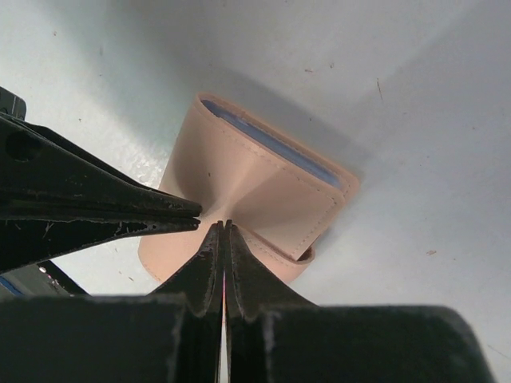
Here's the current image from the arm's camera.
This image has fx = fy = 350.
What distance lies between the card holder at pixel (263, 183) and the tips of the gripper in inches? Roughly is fine. Just the number.
Answer: 1
